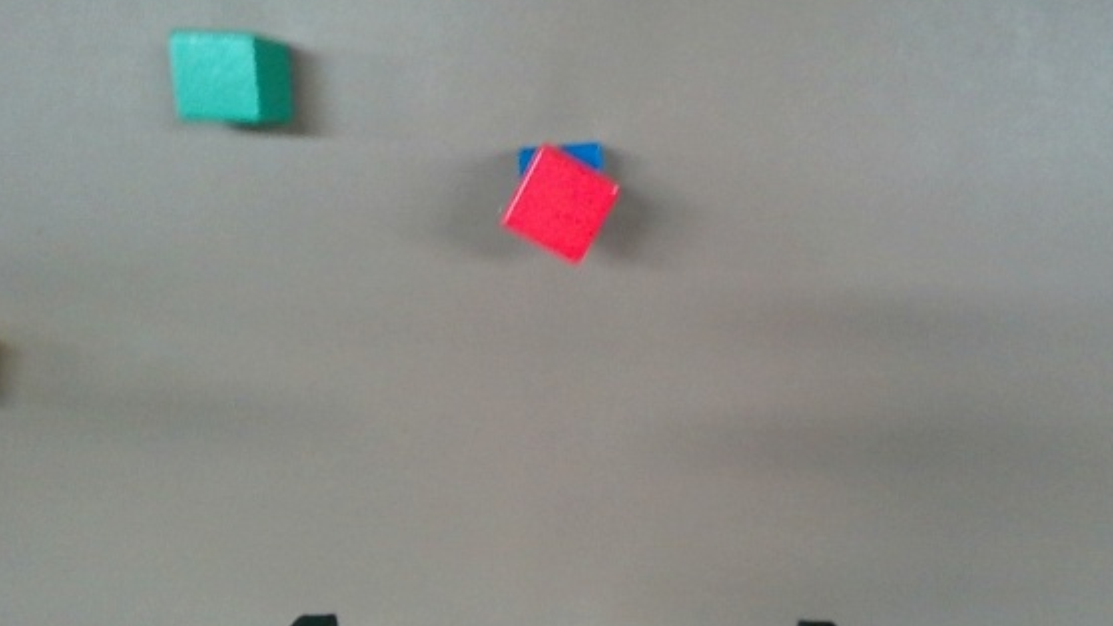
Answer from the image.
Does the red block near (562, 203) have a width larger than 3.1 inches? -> no
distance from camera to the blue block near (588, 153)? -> 18.3 inches
